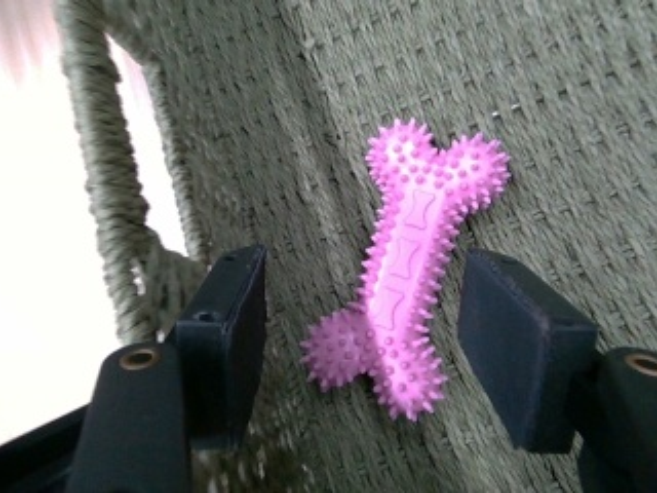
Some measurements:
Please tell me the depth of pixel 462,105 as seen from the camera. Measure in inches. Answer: about 8.3 in
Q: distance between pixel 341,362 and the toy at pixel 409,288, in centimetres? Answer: about 3.9 cm
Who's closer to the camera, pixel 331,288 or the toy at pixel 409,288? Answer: the toy at pixel 409,288
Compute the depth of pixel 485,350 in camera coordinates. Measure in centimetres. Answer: about 9.2 cm
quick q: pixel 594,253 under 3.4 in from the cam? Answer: no
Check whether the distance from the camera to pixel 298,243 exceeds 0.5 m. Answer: no
